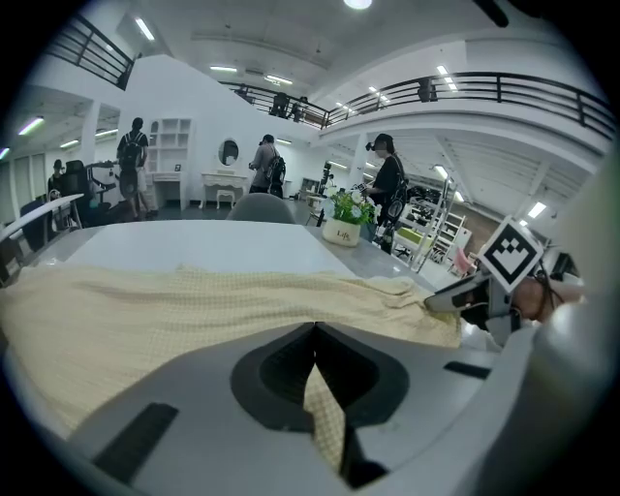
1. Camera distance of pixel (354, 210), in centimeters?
39.7 cm.
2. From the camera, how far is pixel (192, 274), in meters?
0.192 m.
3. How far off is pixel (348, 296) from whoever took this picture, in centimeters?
22.7 cm.
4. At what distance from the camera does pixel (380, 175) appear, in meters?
1.167 m.
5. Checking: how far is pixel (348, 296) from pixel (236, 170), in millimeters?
3671 mm.
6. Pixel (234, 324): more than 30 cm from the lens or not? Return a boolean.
False
